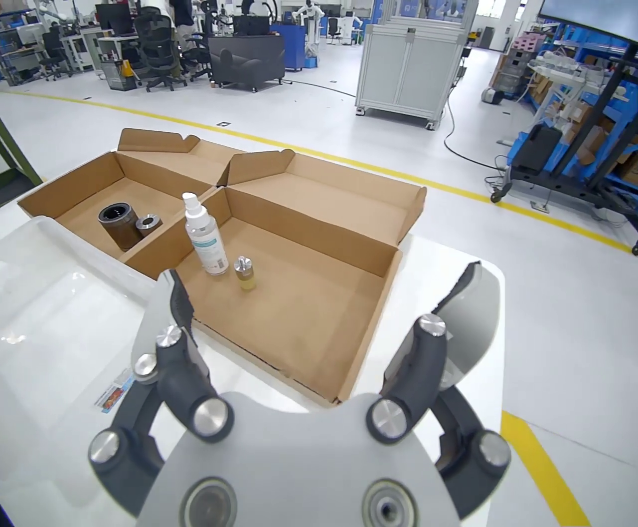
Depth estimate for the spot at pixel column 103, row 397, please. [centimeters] 26.1 centimeters.
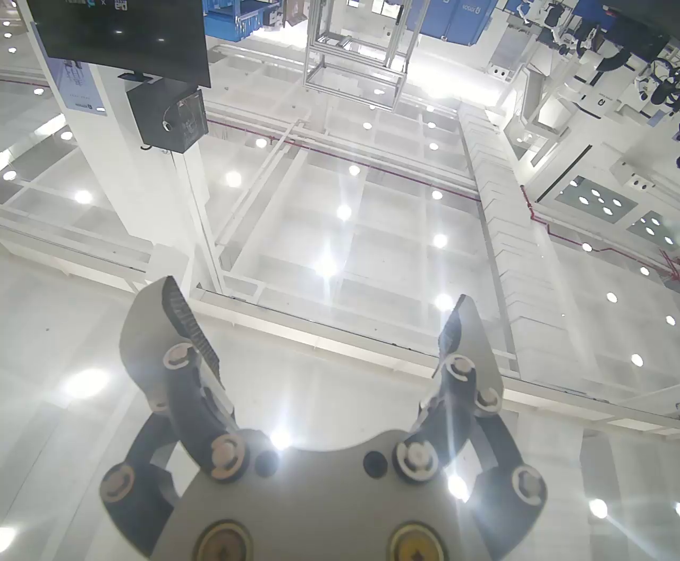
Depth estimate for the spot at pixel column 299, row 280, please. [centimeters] 333.7 centimeters.
